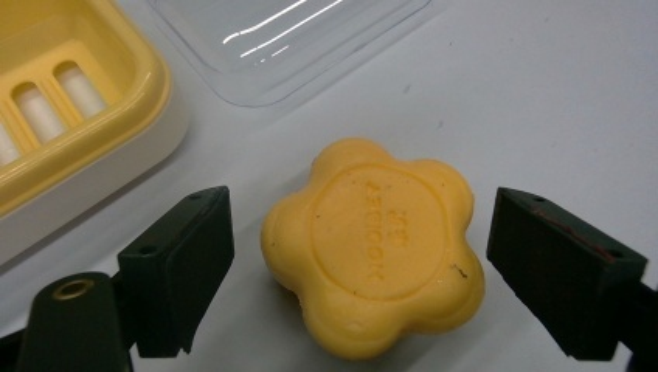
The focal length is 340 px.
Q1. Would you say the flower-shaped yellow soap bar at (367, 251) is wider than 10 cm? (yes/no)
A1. No.

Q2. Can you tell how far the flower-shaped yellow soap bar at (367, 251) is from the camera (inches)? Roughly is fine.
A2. It's about 3 in away.

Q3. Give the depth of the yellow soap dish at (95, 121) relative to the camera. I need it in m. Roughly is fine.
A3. I'd say 0.10 m.

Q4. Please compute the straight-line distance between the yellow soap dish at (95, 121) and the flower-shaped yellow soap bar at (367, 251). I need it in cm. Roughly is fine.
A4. Looks like 9 cm.

